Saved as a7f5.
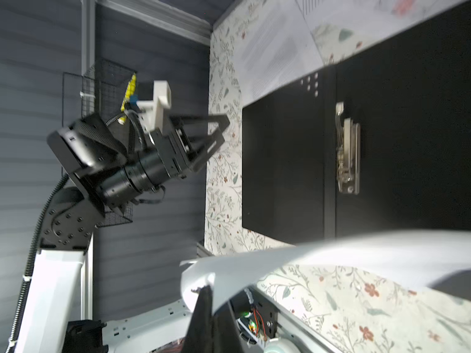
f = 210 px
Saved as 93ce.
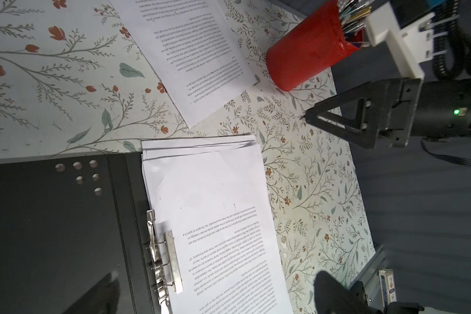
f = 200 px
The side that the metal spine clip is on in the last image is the left.
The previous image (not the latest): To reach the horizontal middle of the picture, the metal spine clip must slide left.
